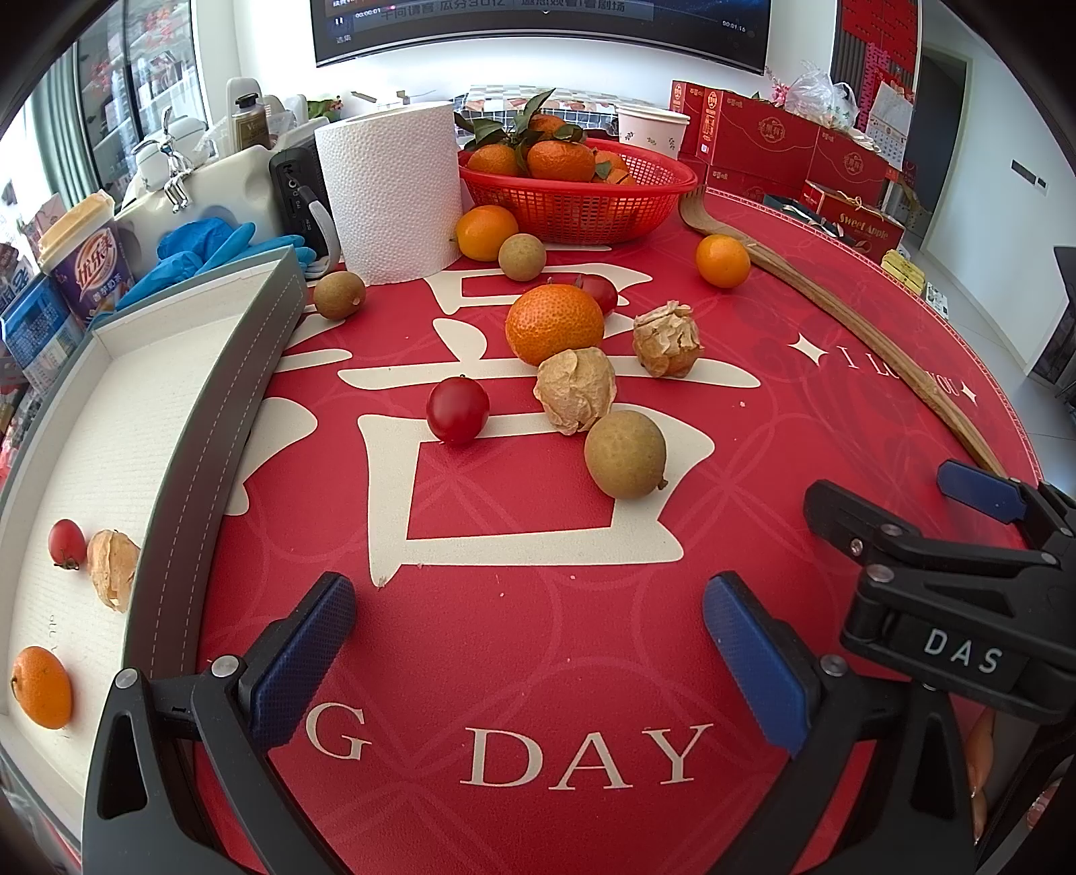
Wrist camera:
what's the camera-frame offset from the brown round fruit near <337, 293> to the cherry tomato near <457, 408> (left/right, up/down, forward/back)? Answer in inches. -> right 2.8 inches, down 2.6 inches, back 1.8 inches
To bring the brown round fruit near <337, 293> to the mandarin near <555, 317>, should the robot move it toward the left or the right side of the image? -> right
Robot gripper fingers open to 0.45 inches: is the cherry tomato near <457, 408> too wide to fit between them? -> yep
